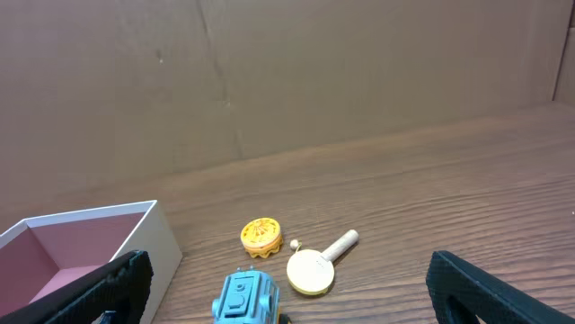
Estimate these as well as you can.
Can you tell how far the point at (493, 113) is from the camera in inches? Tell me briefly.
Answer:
Maybe 23.6 inches.
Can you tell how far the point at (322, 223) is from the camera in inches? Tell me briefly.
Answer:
Maybe 15.6 inches.
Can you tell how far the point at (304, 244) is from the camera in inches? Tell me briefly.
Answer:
Maybe 14.6 inches.
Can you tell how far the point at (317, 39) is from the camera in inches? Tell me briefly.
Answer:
Maybe 21.1 inches.
